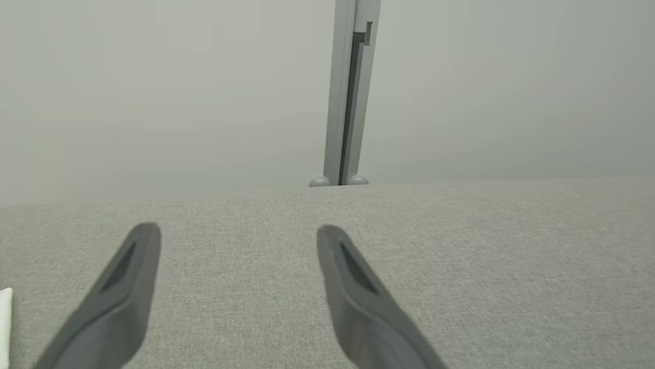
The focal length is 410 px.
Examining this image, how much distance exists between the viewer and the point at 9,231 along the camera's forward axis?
13.82 inches

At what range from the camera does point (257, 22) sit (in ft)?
2.03

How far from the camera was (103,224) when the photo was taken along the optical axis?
365 millimetres

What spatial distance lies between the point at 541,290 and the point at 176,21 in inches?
22.15

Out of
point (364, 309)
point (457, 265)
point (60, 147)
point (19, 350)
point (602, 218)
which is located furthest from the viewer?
point (60, 147)

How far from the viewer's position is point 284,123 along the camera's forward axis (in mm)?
699

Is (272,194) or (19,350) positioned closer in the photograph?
(19,350)

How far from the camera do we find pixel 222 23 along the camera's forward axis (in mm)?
610

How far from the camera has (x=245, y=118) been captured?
0.68 meters

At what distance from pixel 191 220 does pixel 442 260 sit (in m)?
0.22

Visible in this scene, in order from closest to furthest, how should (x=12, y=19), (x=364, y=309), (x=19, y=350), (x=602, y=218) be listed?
1. (x=364, y=309)
2. (x=19, y=350)
3. (x=602, y=218)
4. (x=12, y=19)

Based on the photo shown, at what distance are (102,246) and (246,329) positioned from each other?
16.2 centimetres

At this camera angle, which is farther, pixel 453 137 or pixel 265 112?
pixel 453 137

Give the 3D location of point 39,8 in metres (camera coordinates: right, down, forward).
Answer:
(-0.413, -0.259, 0.543)

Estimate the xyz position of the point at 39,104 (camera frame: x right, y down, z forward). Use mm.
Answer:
(-459, -131, 597)

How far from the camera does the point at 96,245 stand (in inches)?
12.87

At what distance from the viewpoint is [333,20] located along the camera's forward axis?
2.115 feet

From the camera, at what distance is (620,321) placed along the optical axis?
0.947 ft

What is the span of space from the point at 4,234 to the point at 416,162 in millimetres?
645

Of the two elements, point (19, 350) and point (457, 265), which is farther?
point (457, 265)

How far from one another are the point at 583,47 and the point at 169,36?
25.78 inches

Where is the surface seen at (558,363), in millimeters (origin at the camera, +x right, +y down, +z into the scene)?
(132, 103, 254)

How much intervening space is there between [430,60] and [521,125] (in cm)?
21.2
